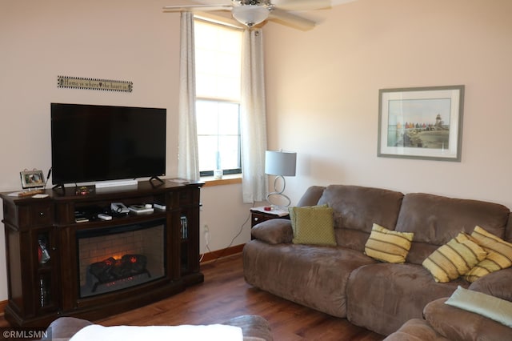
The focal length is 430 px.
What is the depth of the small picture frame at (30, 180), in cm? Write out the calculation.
Endpoints: (20, 179), (44, 179)
Real size: about 19.5 cm
Apparent size = 44 - 20 = 24 px
Distance = focal length * real size / apparent size = 430 * 19.5 / 24 = 349.4 cm
